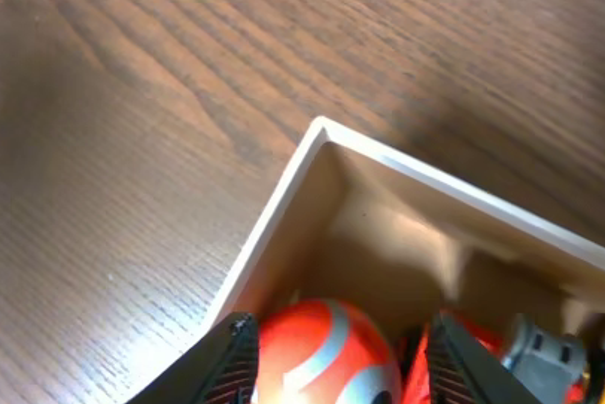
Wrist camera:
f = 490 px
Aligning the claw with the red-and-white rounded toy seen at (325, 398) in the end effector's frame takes 0.4 cm left and 4.9 cm down.
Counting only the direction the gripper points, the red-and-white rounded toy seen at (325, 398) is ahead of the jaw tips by 3.1 cm.
